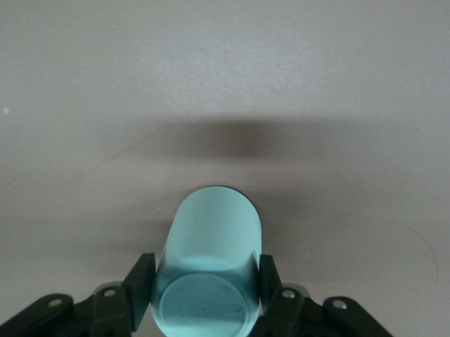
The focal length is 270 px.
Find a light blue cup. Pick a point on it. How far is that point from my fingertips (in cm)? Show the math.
Where the fingertips would meet: pixel (208, 268), depth ≈ 16.4 cm
Light blue cup: pixel (205, 288), depth ≈ 12.4 cm
Ahead = object depth − fingertip depth = 12.4 − 16.4 = -4.0 cm
Right of the fingertips ≈ 0.1 cm
Down from the fingertips ≈ -0.5 cm
Total distance = √(ahead² + right² + down²) = √((-4.0)² + 0.1² + (-0.5)²) = 4.0 cm
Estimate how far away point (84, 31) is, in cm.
18.4
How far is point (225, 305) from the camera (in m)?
0.126
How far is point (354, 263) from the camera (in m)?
0.215
